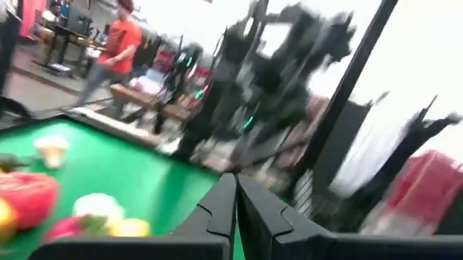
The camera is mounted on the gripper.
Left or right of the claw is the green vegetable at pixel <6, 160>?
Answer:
left
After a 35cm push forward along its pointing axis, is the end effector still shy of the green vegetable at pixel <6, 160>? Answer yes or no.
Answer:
no
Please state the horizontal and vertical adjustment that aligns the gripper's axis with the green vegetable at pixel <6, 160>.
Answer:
32.1cm left / 9.7cm down
